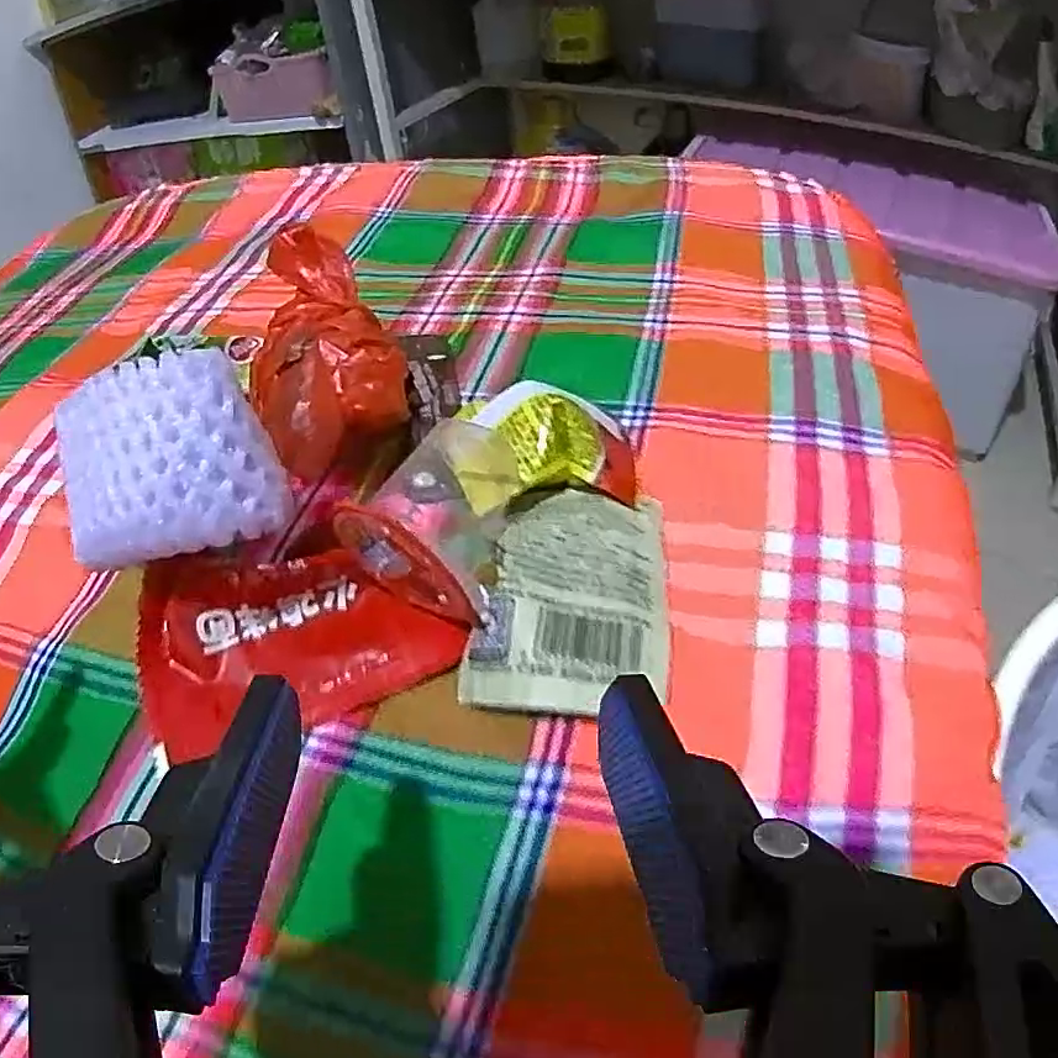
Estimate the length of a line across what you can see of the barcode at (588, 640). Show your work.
True span ≈ 2.7 cm
Opposite edges: (536, 631), (644, 651)
Span in pixels = √((644 - 536)² + (651 - 631)²) = 110 px
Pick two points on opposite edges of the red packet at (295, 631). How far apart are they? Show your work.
True span ≈ 4.5 cm
Opposite edges: (277, 563), (321, 723)
Span in pixels = √((321 - 277)² + (723 - 563)²) = 166 px
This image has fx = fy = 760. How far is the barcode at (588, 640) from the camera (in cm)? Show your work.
Distance from the camera = focal length × true span / span in pixels = 760 × 2.7 / 110 = 18.7 cm
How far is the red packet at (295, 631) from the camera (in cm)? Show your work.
Distance from the camera = focal length × true span / span in pixels = 760 × 4.5 / 166 = 20.6 cm
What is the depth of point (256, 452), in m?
0.186
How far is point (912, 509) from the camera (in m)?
0.203
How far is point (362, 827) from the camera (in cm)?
16.5
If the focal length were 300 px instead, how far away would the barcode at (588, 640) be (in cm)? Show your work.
Distance from the camera = focal length × true span / span in pixels = 300 × 2.7 / 110 = 7.4 cm
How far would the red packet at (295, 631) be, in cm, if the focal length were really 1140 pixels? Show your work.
Distance from the camera = focal length × true span / span in pixels = 1140 × 4.5 / 166 = 30.9 cm
